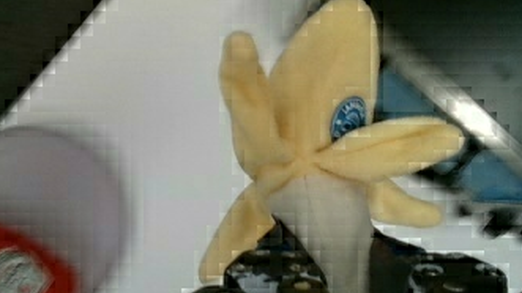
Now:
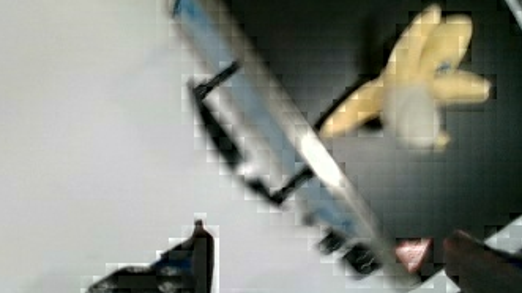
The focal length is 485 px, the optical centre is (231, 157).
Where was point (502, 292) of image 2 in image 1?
on the gripper
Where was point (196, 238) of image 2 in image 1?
on the gripper
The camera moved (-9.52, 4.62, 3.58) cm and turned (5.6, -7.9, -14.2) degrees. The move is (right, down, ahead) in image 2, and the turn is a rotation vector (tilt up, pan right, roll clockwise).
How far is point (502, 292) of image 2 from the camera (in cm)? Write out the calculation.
Match in image 1: it moves with the camera, so can't triangulate
Depth ≈ 13.4 cm
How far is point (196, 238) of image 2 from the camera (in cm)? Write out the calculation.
Match in image 1: it moves with the camera, so can't triangulate
Depth ≈ 14.6 cm
